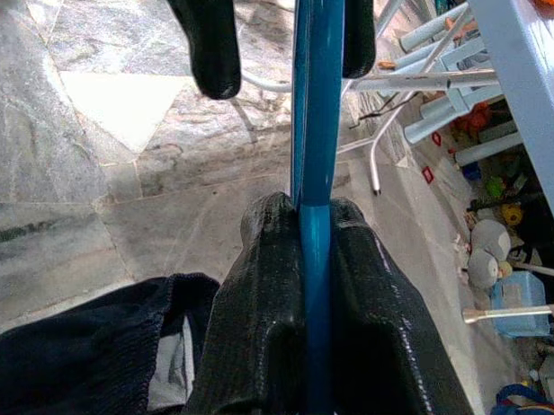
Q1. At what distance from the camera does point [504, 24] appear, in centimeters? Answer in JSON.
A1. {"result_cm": 46.5}

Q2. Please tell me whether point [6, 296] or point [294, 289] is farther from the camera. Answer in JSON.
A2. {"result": "point [6, 296]"}

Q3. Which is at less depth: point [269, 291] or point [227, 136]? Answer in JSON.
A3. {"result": "point [269, 291]"}

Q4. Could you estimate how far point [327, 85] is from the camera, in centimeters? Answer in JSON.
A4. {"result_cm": 6.8}

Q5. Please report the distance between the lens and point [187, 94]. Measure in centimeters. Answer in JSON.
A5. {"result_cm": 101.6}

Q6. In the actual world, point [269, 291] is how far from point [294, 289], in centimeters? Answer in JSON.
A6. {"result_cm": 0.5}

